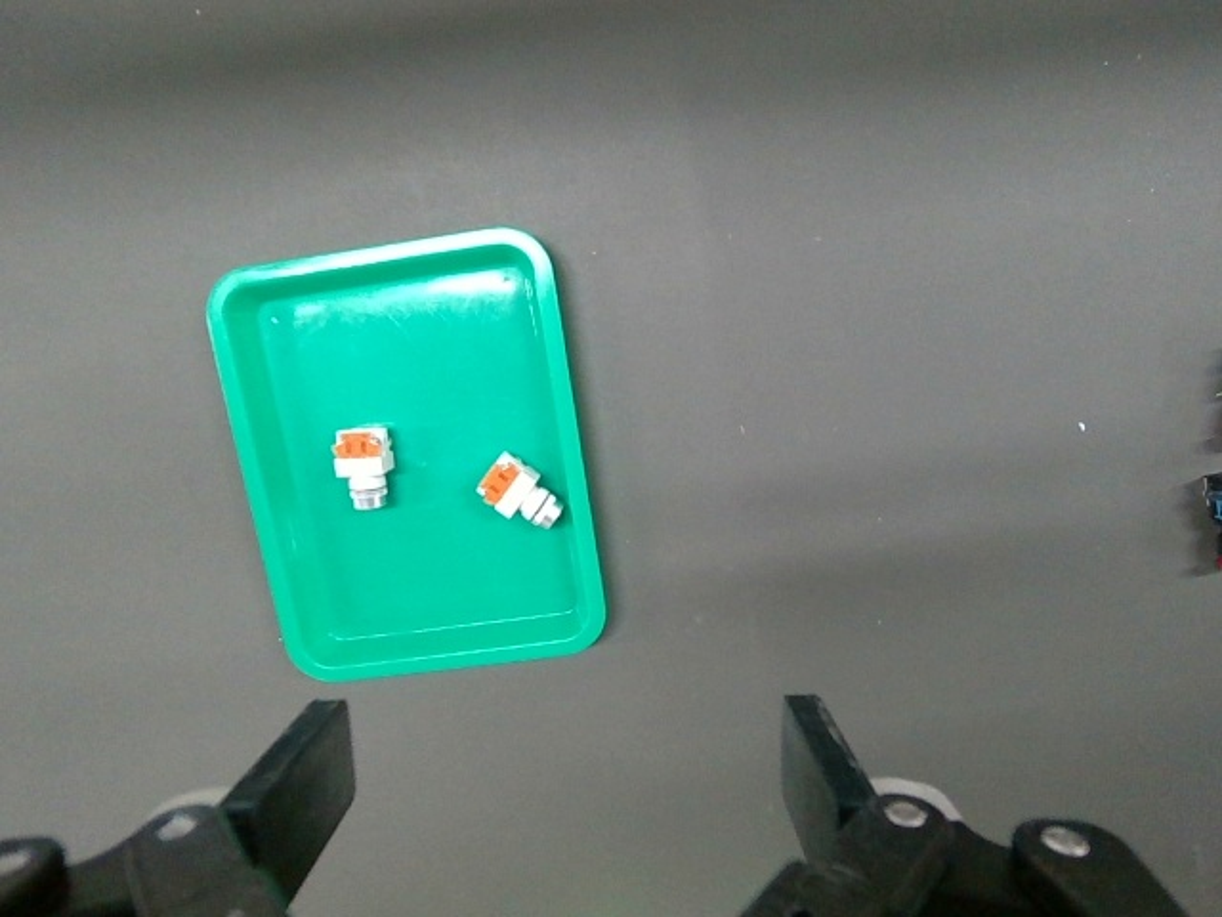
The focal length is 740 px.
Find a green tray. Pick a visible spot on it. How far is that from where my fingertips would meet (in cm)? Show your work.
Where the fingertips would meet: at (570, 746), depth ≈ 16.4 cm
Green tray: at (430, 339), depth ≈ 57.4 cm
Ahead = object depth − fingertip depth = 57.4 − 16.4 = 41.0 cm
Right of the fingertips ≈ -13.4 cm
Down from the fingertips ≈ -16.1 cm
Straight-line distance = √(ahead² + right² + down²) = √(41.0² + (-13.4)² + (-16.1)²) = 46.0 cm
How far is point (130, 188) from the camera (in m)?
0.560
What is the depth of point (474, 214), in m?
0.556
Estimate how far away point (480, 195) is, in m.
0.553
